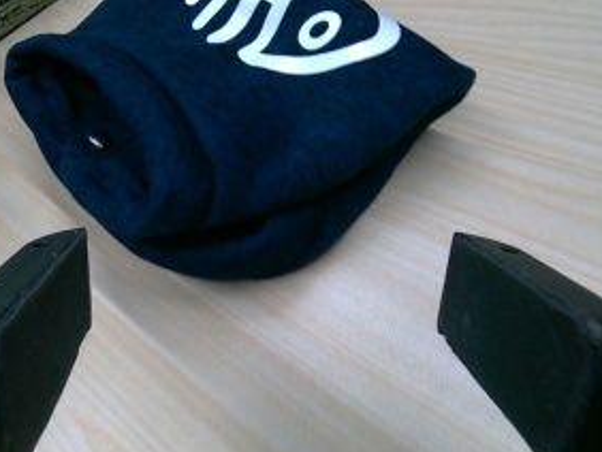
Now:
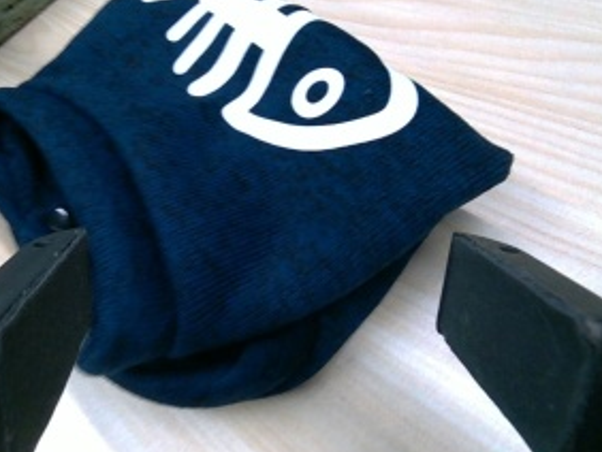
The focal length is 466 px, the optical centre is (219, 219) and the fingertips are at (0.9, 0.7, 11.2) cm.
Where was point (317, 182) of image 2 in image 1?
[321, 94]
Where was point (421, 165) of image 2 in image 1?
[406, 73]
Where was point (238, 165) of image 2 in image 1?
[254, 87]
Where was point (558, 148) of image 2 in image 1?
[509, 85]
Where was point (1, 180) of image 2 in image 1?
[41, 111]
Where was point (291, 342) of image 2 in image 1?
[304, 219]
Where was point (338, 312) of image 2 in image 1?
[342, 199]
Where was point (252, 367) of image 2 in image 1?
[275, 233]
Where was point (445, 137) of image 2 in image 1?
[423, 54]
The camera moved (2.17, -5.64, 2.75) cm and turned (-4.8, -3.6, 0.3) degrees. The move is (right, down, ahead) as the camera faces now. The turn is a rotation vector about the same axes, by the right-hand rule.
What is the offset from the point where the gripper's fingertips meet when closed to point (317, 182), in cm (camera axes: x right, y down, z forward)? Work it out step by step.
Match in image 1: (321, 94)
Lens distortion: small
Without the rotation = (321, 94) rotated by (4.8, 3.6, -0.3) degrees = (355, 48)
Disparity in y = 48 - 182 = -134 px
Pixels from centre = 48 - 219 = -171 px
Depth = (focal length × move down - pixels from centre × move ahead) / disparity = (466 × (-5.64) - (-171) × 2.75) / (-134) = (-2628.24 - (-470.25)) / (-134) = -2157.99 / (-134) = 16.1 cm
Right of the camera = (x - centre x) × depth / focal length = (317 - 219) × 16.1 / 466 = 3.4 cm
Down from the camera = (y - centre y) × depth / focal length = (182 - 219) × 16.1 / 466 = -1.3 cm
From the fingertips = (right, down, depth) - fingertips = (3.4, -1.3, 16.1) - (0.9, 0.7, 11.2) = (2.5, -2.0, 4.9) cm
Between the fingers? no
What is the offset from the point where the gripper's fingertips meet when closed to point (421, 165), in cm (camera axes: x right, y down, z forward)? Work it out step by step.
Match in image 1: (406, 73)
Lens distortion: small
Without the rotation = (406, 73) rotated by (4.8, 3.6, -0.3) degrees = (447, 23)
Disparity in y = 23 - 165 = -142 px
Pixels from centre = 23 - 219 = -196 px
Depth = (focal length × move down - pixels from centre × move ahead) / disparity = (466 × (-5.64) - (-196) × 2.75) / (-142) = (-2628.24 - (-539)) / (-142) = -2089.24 / (-142) = 14.7 cm
Right of the camera = (x - centre x) × depth / focal length = (421 - 219) × 14.7 / 466 = 6.4 cm
Down from the camera = (y - centre y) × depth / focal length = (165 - 219) × 14.7 / 466 = -1.7 cm
From the fingertips = (right, down, depth) - fingertips = (6.4, -1.7, 14.7) - (0.9, 0.7, 11.2) = (5.5, -2.4, 3.5) cm
Between the fingers? no
